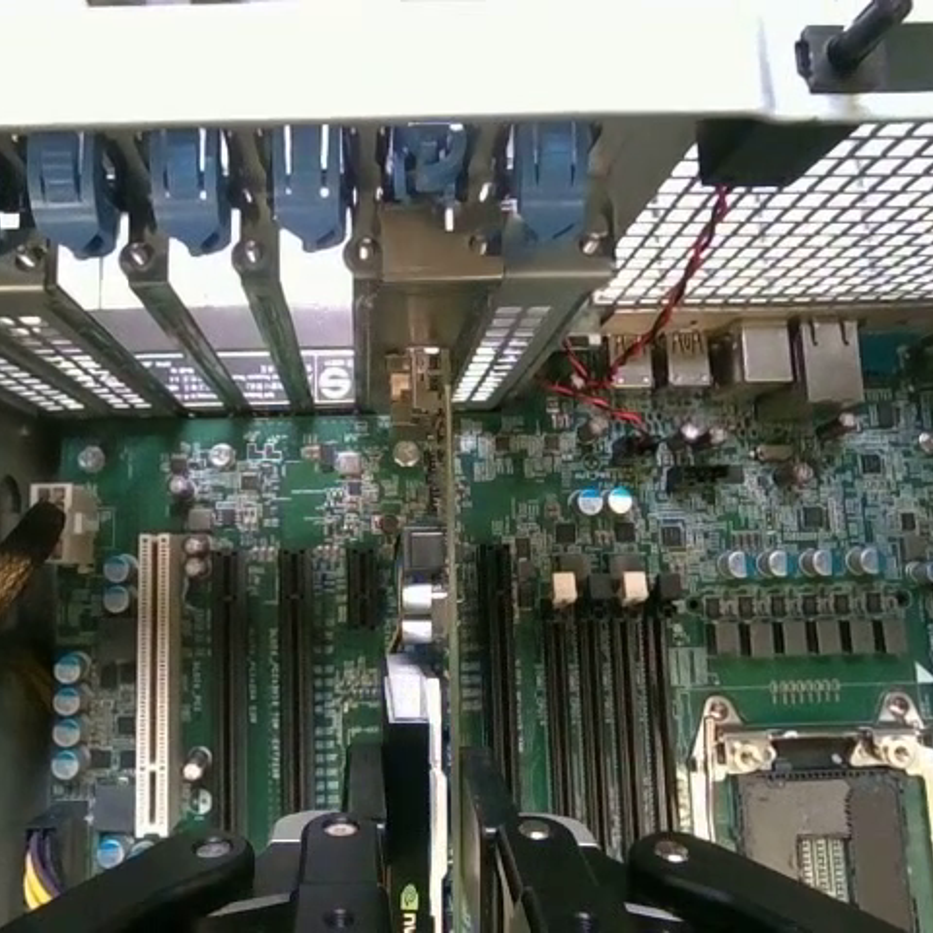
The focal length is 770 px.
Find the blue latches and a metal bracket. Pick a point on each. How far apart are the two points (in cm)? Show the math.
Blue latches: at (189, 185), depth ≈ 12.3 cm
Metal bracket: at (411, 372), depth ≈ 19.1 cm
Gap across the image ≈ 4.6 cm
Depth gap = 19.1 - 12.3 = 6.8 cm
Straight-line distance = √(gap across the image² + depth gap²) = √(4.6² + 6.8²) = 8.2 cm
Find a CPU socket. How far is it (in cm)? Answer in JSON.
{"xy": [819, 809], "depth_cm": 22.7}
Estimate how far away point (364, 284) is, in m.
0.143
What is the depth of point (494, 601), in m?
0.234
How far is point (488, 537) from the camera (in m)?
0.241
